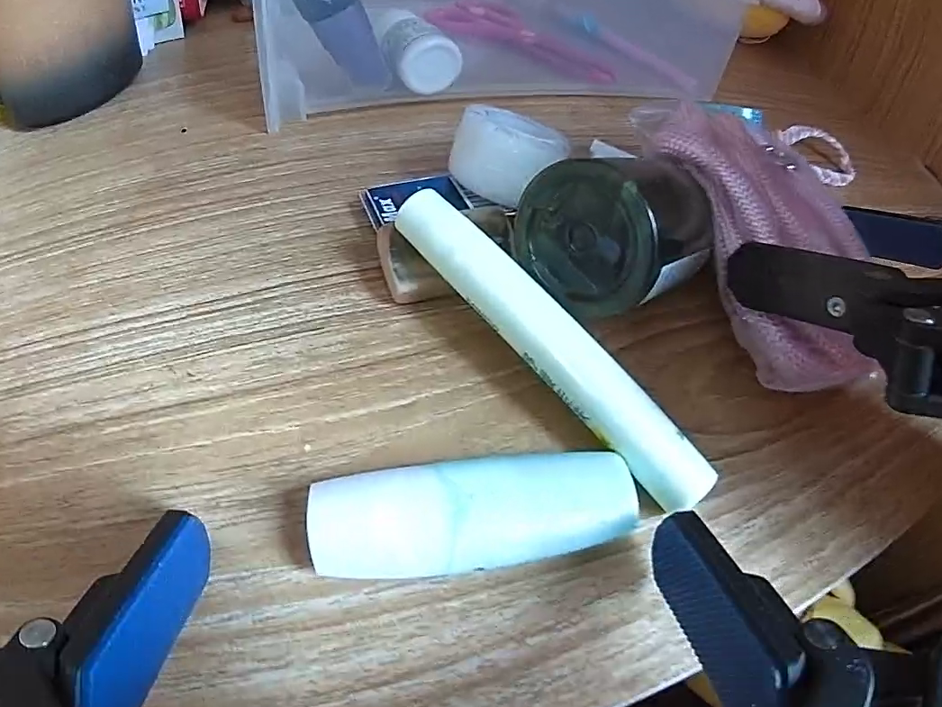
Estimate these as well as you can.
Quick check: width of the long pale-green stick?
1.6 cm.
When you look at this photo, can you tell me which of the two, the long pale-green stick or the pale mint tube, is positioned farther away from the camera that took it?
The long pale-green stick.
